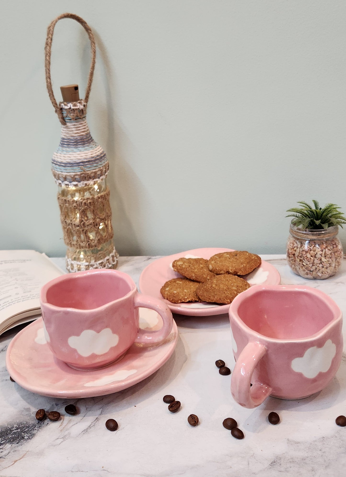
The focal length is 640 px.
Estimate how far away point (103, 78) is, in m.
0.743
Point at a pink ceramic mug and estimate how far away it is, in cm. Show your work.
Location: (97, 317)
Opposite edges: (42, 317), (172, 317)
Size in the image = 172 - 42 = 130 px
Actual size ≈ 11.7 cm
Depth = focal length · actual size / size in the image = 640 · 11.7 / 130 = 57.6 cm
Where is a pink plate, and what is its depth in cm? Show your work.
Location: (83, 382)
Opposite edges: (7, 369), (172, 352)
Size in the image = √((172 - 7)² + (369 - 352)²) = 166 px
Actual size ≈ 15.2 cm
Depth = focal length · actual size / size in the image = 640 · 15.2 / 166 = 58.6 cm
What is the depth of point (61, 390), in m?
0.552
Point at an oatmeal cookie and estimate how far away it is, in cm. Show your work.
Location: (221, 288)
Opposite edges: (196, 293), (248, 283)
Size in the image = √((248 - 196)² + (293 - 283)²) = 53 px
Actual size ≈ 5.5 cm
Depth = focal length · actual size / size in the image = 640 · 5.5 / 53 = 66.4 cm
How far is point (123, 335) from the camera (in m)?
0.578
